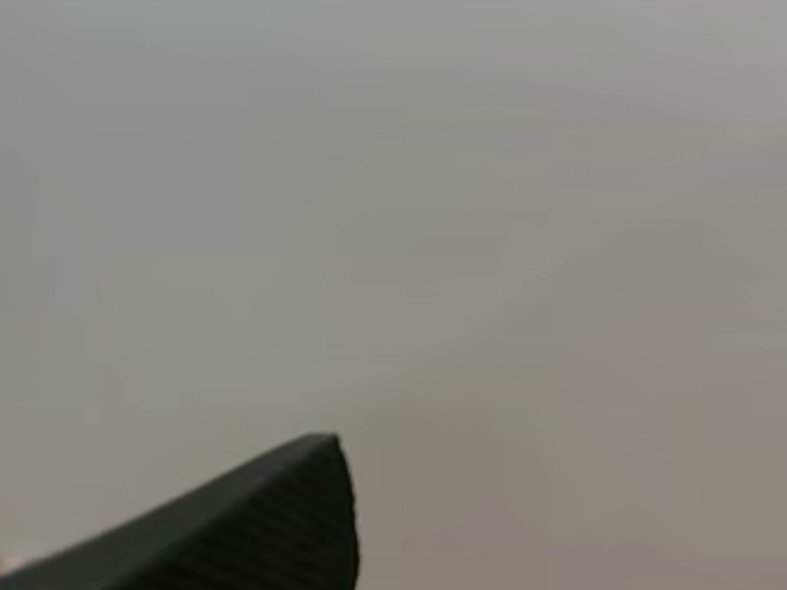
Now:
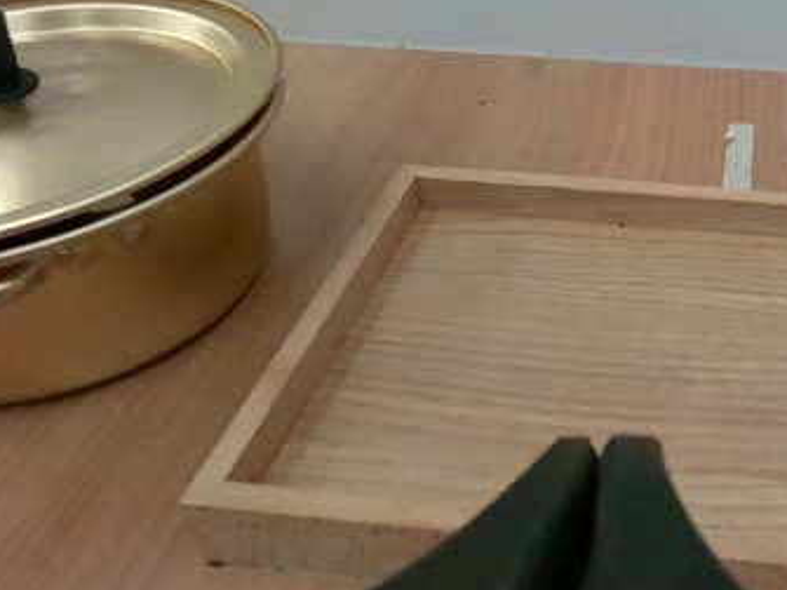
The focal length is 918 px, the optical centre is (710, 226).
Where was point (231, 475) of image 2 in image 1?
out of view
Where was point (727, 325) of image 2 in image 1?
out of view
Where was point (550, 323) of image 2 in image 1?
out of view
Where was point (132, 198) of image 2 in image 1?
out of view
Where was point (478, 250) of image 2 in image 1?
out of view
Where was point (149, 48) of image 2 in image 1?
out of view
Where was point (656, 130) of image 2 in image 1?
out of view
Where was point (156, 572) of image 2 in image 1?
out of view
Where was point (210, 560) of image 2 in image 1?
out of view
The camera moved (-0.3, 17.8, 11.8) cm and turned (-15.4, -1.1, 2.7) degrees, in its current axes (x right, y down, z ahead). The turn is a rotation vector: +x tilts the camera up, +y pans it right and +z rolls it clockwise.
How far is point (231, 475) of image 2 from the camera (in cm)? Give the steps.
Same point in image 1: out of view, so can't triangulate
Estimated depth ≈ 23.6 cm
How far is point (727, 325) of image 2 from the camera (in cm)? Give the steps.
Same point in image 1: out of view, so can't triangulate
Estimated depth ≈ 31.0 cm
